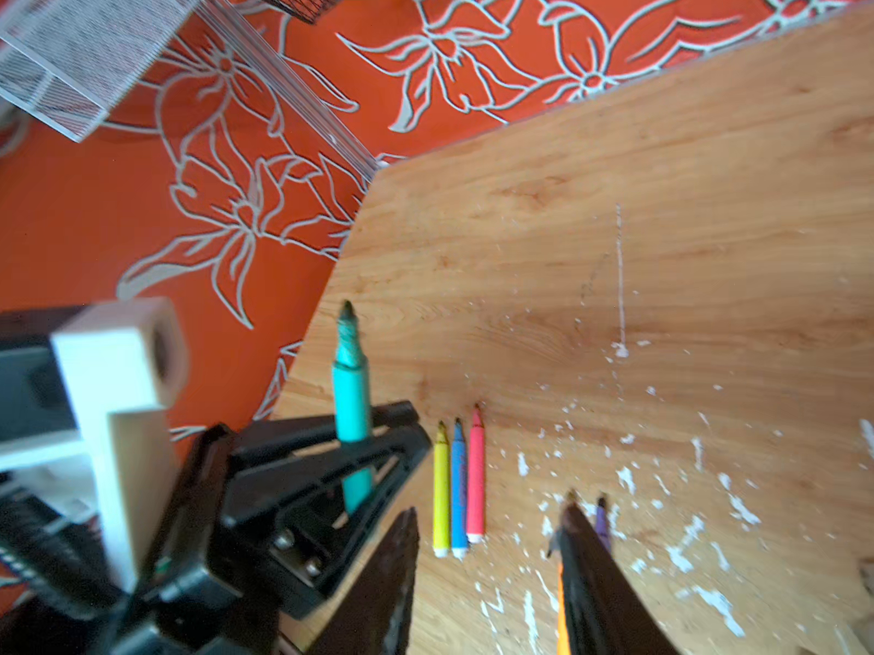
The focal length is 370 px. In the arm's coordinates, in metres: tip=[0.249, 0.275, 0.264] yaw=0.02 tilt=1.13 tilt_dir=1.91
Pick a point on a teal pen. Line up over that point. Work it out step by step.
Teal pen: at (354, 424)
Where the gripper would land: (668, 549)
Offset right in the image ~ -0.075 m
Offset up in the image ~ 0.041 m
Image right, in the arm's axes = (cos(yaw), sin(yaw)) = (cos(0.02), sin(0.02)) = (1.000, 0.020)
Image up, in the arm's axes = (-sin(yaw), cos(yaw)) = (-0.020, 1.000)
Move = offset right * image right + offset up * image up = -0.075 * (1.000, 0.020) + 0.041 * (-0.020, 1.000) = (-0.076, 0.040) m
Goal = tip + move = (0.249, 0.275) + (-0.076, 0.040) = (0.173, 0.315) m
Distance to move = sqrt((-0.076)**2 + 0.040**2) = 0.086 m
Lined up before the move (within 0.02 m)? 0.086 >= 0.02, so no
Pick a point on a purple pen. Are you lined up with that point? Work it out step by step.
Purple pen: at (601, 503)
Where the gripper would land: (668, 549)
Offset right in the image ~ -0.042 m
Offset up in the image ~ 0.031 m
Image right, in the arm's axes = (cos(yaw), sin(yaw)) = (cos(0.02), sin(0.02)) = (1.000, 0.020)
Image up, in the arm's axes = (-sin(yaw), cos(yaw)) = (-0.020, 1.000)
Move = offset right * image right + offset up * image up = -0.042 * (1.000, 0.020) + 0.031 * (-0.020, 1.000) = (-0.043, 0.030) m
Goal = tip + move = (0.249, 0.275) + (-0.043, 0.030) = (0.206, 0.305) m
Distance to move = sqrt((-0.043)**2 + 0.030**2) = 0.052 m
Lined up (within 0.02 m)? 0.052 >= 0.02, so no
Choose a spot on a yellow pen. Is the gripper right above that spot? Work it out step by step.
Yellow pen: at (444, 469)
Where the gripper would land: (668, 549)
Offset right in the image ~ -0.200 m
Offset up in the image ~ 0.072 m
Image right, in the arm's axes = (cos(yaw), sin(yaw)) = (cos(0.02), sin(0.02)) = (1.000, 0.020)
Image up, in the arm's axes = (-sin(yaw), cos(yaw)) = (-0.020, 1.000)
Move = offset right * image right + offset up * image up = -0.200 * (1.000, 0.020) + 0.072 * (-0.020, 1.000) = (-0.201, 0.068) m
Goal = tip + move = (0.249, 0.275) + (-0.201, 0.068) = (0.048, 0.343) m
Distance to move = sqrt((-0.201)**2 + 0.068**2) = 0.212 m
Lined up (within 0.02 m)? 0.212 >= 0.02, so no
